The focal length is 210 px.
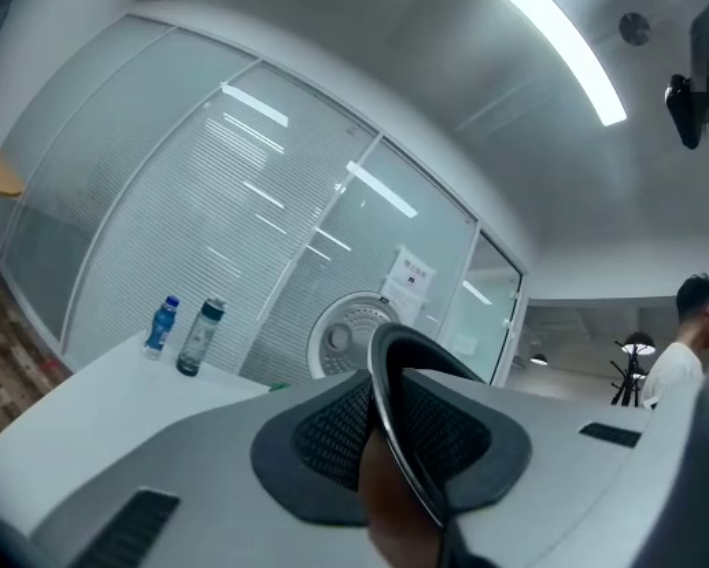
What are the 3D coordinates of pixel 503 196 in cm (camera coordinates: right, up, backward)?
(154.7, 90.6, -171.6)

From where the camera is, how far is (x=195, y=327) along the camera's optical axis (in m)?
0.586

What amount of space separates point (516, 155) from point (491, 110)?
570mm

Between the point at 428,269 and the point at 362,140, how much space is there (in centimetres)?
103.1

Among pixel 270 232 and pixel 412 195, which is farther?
pixel 412 195

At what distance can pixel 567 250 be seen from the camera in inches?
62.79

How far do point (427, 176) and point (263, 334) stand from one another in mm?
1548

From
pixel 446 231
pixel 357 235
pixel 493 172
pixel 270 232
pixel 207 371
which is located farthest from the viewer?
pixel 493 172

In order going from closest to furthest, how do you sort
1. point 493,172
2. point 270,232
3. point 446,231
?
point 270,232 < point 446,231 < point 493,172

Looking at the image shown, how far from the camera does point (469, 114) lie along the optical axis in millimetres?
1314

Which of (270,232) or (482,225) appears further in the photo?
(482,225)

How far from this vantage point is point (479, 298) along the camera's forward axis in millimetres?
1665

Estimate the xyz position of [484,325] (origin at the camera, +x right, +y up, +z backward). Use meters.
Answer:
(1.194, -0.411, -1.688)

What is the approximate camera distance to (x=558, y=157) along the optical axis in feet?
3.897

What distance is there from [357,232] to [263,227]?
532 mm

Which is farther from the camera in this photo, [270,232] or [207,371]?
[270,232]

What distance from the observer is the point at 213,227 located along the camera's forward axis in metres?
0.982

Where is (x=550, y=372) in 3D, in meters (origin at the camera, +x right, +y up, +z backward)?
(4.462, -2.208, -3.422)

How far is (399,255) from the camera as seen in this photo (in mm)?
1317

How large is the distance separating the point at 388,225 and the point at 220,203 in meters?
1.001

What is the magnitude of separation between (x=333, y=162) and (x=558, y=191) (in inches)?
93.12

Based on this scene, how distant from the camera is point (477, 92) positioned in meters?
1.110

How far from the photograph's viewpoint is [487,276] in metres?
1.706
